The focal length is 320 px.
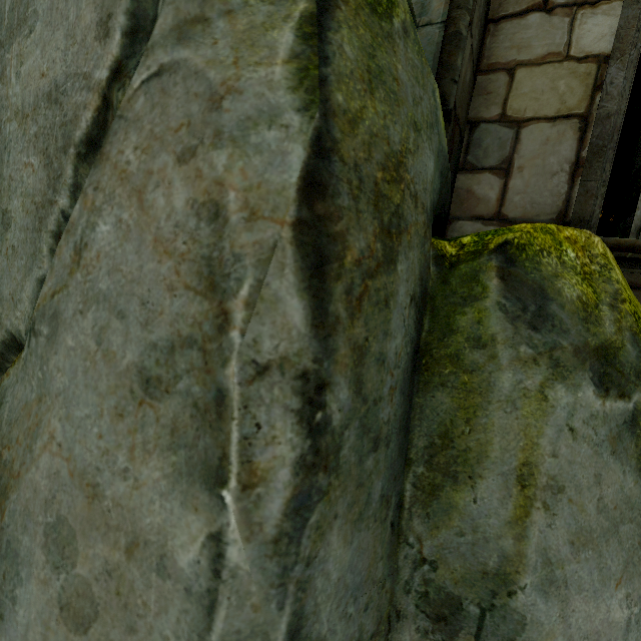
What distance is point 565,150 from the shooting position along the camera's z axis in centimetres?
174

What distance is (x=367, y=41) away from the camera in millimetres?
750

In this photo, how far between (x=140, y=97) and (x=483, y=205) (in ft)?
6.08

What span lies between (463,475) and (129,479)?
2.79 ft

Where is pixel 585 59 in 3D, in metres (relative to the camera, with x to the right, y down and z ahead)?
(1.41, -1.39, 1.71)

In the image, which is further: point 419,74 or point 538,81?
point 538,81

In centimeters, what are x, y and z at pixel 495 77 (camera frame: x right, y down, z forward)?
(104, -144, 190)

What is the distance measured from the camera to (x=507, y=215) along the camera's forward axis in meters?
1.87

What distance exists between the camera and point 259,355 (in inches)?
22.2

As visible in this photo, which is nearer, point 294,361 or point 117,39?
point 294,361

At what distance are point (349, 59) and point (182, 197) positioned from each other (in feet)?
1.50

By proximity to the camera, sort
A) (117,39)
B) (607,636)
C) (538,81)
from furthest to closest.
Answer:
(538,81) → (607,636) → (117,39)

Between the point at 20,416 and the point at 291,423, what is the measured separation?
0.74m

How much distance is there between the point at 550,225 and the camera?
1176 mm

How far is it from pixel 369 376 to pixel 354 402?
72mm

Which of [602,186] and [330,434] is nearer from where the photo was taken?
[330,434]

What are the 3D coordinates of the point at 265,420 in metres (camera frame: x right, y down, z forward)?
(-0.10, 0.17, 0.56)

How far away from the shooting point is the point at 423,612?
3.02ft

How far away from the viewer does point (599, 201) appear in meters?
1.70

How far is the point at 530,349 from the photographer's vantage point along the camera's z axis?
95 cm

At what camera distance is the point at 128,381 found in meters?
0.64

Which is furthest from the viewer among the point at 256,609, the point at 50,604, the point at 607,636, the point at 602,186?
the point at 602,186

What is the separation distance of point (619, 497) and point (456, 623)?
0.59 m
